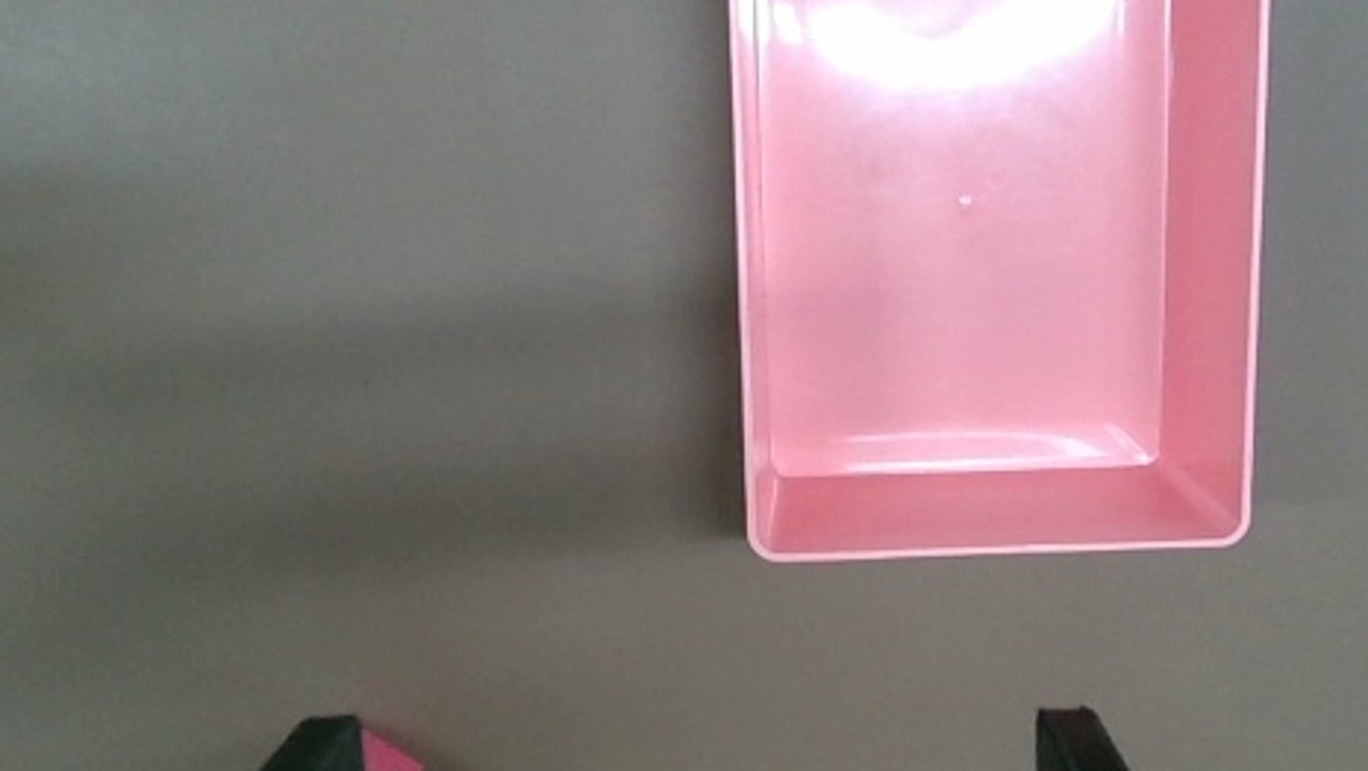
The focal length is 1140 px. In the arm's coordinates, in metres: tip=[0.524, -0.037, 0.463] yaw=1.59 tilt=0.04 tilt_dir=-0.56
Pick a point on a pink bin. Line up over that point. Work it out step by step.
Pink bin: pixel (1004, 531)
Spot straight below the gripper: (769, 293)
Gap right in the image ≈ 0.117 m
Gap up in the image ≈ -0.111 m
Image right, in the arm's axes = (cos(yaw), sin(yaw)) = (cos(1.59), sin(1.59)) = (-0.019, 1.000)
Image up, in the arm's axes = (-sin(yaw), cos(yaw)) = (-1.000, -0.019)
Move = gap right × image right + gap up × image up = 0.117 × (-0.019, 1.000) + (-0.111) × (-1.000, -0.019) = (0.109, 0.119) m
New position = tip + move = (0.524, -0.037) + (0.109, 0.119) = (0.633, 0.082) m
Distance to move = √(0.109² + 0.119²) = 0.161 m
Lined up before the move (within 0.02 m)? 0.161 ≥ 0.02, so no
